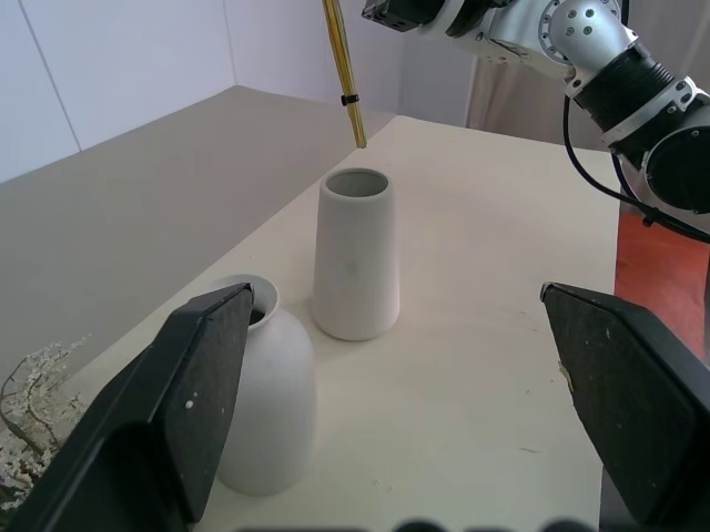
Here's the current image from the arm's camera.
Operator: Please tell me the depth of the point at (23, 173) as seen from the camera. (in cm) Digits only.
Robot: 63.2
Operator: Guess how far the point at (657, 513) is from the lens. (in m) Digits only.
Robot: 0.065
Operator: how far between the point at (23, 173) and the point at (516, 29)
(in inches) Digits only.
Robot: 26.9
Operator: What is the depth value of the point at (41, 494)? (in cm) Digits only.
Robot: 5.0
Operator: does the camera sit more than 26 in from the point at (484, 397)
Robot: no
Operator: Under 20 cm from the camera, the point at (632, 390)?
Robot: yes
